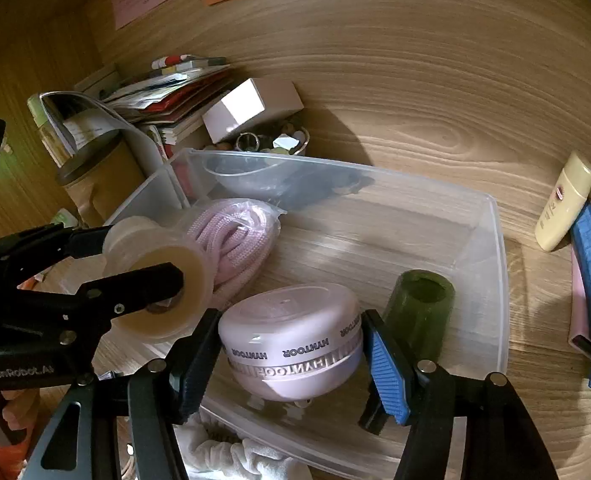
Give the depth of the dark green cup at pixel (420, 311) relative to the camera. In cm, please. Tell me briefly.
The dark green cup at pixel (420, 311) sits 12.5 cm from the camera.
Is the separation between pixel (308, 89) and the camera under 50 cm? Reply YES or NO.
YES.
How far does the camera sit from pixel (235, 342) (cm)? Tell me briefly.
The range from the camera to pixel (235, 342) is 8.6 cm.
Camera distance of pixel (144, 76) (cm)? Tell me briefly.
The z-distance from the camera to pixel (144, 76) is 22.5 cm.
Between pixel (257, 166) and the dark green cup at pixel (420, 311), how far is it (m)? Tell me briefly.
The distance of the dark green cup at pixel (420, 311) from pixel (257, 166) is about 0.155 m.
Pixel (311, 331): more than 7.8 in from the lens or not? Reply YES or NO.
NO.
